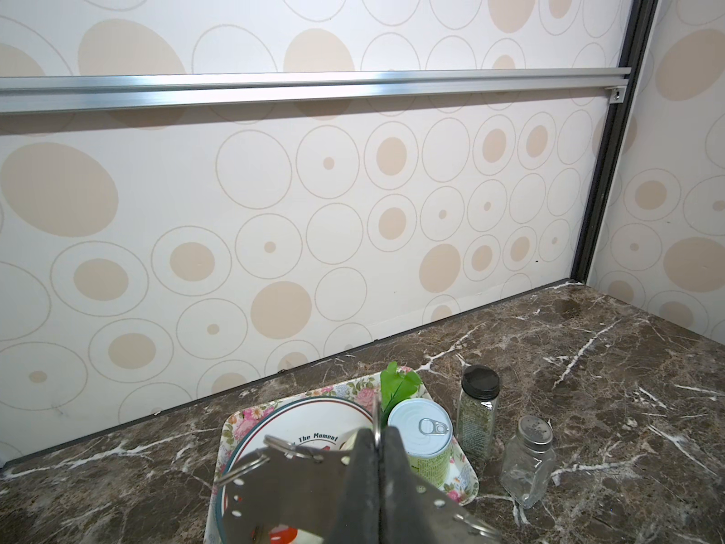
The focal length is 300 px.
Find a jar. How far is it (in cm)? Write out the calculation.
Location: (529, 456)
Edges: (514, 498), (544, 420)
Apparent size = sqrt((544 - 514)^2 + (498 - 420)^2) = 84 px
True size ≈ 9.1 cm
Distance = focal length * true size / apparent size = 300 * 9.1 / 84 = 32.5 cm
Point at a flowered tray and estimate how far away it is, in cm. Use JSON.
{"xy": [359, 390], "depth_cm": 48.3}
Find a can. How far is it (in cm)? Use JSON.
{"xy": [420, 418], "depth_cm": 36.5}
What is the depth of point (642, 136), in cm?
65.4
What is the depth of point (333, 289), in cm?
57.0
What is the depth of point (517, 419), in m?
0.431
